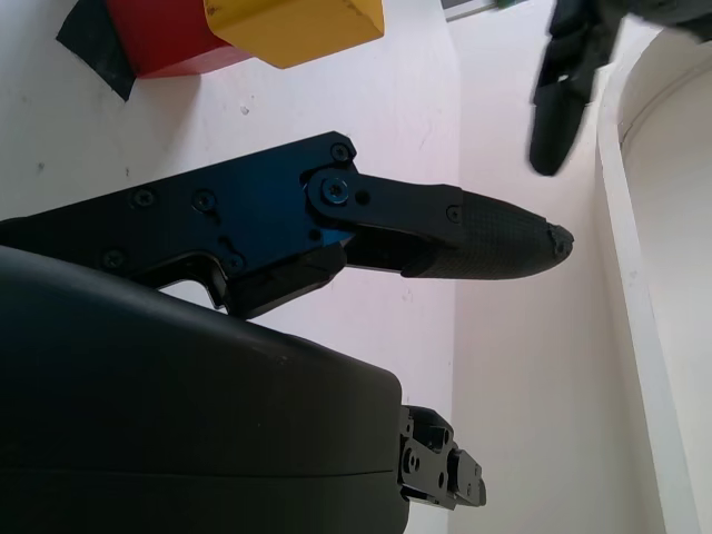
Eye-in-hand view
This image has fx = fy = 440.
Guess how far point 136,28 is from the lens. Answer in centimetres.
About 16.1 centimetres
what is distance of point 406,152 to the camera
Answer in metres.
About 0.470 metres
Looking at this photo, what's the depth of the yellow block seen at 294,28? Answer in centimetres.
About 15.1 centimetres
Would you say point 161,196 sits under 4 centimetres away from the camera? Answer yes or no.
No
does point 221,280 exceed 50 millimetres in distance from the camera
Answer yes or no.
Yes
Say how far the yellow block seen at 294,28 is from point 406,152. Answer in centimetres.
About 32.8 centimetres
